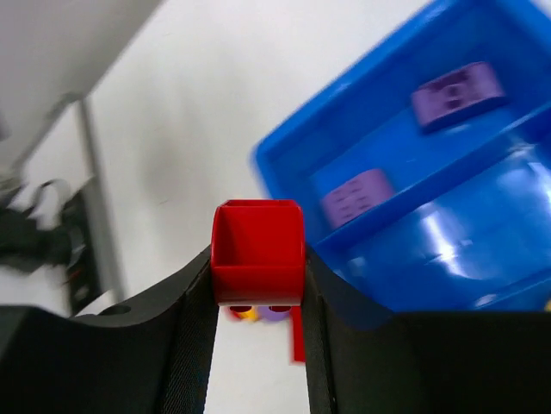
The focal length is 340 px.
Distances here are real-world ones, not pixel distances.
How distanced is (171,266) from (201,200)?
3.78 inches

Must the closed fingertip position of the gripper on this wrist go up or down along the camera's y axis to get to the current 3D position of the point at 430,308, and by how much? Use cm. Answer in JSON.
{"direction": "down", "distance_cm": 5.8}

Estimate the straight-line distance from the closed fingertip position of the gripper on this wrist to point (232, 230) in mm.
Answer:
30

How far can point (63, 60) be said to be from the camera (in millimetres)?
619

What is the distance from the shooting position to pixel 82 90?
685mm

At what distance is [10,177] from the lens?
77.4cm

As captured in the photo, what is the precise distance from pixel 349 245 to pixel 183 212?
23.7 cm

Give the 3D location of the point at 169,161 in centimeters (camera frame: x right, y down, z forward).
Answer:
(-14.9, -7.1, 47.2)

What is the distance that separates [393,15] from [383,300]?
0.264 meters

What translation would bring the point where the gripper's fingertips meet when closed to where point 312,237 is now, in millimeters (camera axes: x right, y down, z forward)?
(36, 4, 120)

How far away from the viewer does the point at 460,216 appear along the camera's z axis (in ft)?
0.845

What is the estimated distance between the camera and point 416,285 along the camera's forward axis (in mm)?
268

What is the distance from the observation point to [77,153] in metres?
0.618

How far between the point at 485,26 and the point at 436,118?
0.216 feet

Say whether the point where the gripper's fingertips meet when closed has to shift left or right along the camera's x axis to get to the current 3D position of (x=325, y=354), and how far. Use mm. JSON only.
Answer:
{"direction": "right", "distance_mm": 17}

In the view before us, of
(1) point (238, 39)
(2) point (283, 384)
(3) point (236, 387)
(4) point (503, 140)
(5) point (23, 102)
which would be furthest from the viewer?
(5) point (23, 102)

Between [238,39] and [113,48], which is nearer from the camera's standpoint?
[238,39]

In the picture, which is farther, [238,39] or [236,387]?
[238,39]

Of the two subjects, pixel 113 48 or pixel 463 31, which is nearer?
pixel 463 31

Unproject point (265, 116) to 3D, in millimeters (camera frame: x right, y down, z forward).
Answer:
(-12, -110, 386)

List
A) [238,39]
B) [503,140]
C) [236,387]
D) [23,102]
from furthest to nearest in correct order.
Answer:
[23,102], [238,39], [236,387], [503,140]

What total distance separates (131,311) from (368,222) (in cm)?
21.2

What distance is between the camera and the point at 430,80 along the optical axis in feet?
0.870

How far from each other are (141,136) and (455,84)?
0.434 m

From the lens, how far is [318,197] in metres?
0.326

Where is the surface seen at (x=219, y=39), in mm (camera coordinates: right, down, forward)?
(-75, -232, 450)

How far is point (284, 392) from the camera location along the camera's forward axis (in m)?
0.323
